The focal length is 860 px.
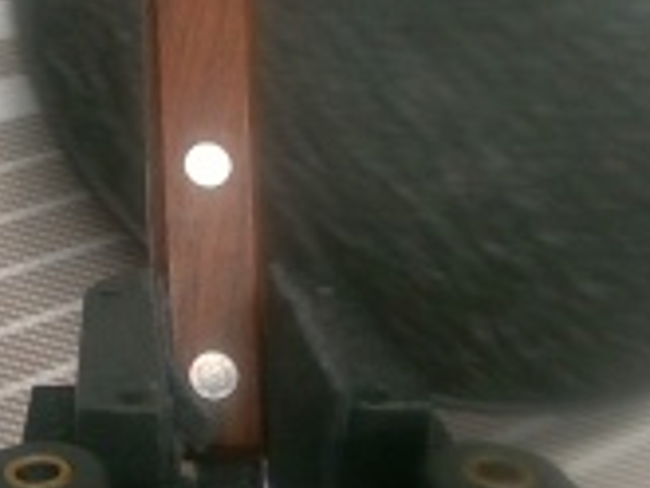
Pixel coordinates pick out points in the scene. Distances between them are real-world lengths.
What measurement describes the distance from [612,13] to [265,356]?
0.200 metres

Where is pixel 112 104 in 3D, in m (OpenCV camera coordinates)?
(-0.047, -0.031, 0.188)

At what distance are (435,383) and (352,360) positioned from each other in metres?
0.103

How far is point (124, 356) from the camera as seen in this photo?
0.083 m

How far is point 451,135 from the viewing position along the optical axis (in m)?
0.233

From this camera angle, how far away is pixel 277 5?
9.07 inches

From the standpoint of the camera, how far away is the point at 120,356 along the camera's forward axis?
0.082 m

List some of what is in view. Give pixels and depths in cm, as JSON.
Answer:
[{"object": "plate", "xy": [510, 135], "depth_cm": 23.9}, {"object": "reddish handle", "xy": [198, 135], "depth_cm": 10.2}]

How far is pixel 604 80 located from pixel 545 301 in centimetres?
7.4

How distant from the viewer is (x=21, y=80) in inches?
7.99

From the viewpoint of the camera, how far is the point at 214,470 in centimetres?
9.5

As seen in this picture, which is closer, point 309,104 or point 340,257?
point 340,257

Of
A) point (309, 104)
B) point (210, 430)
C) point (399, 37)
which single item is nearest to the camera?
point (210, 430)

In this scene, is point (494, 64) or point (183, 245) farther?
point (494, 64)

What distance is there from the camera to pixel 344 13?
9.39 inches

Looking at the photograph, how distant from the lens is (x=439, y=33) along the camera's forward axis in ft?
0.811

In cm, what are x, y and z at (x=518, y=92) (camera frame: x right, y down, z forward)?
(4.8, -3.9, 24.7)
